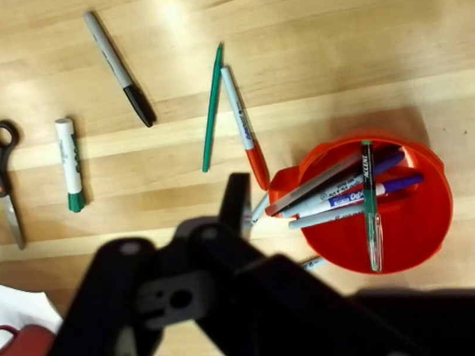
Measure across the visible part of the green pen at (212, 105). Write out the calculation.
Real span ≈ 14.5 cm
Endpoints: (204, 172), (221, 42)
Span in pixels = √((221 − 204)² + (172 − 42)²) = 131 px
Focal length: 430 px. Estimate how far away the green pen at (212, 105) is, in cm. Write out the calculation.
Depth = focal length × real span / span in pixels = 430 × 14.5 / 131 = 47.6 cm
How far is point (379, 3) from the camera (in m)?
0.397
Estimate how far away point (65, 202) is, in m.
0.553
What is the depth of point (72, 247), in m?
0.577
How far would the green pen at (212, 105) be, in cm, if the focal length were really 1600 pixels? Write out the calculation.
Depth = focal length × real span / span in pixels = 1600 × 14.5 / 131 = 177.1 cm
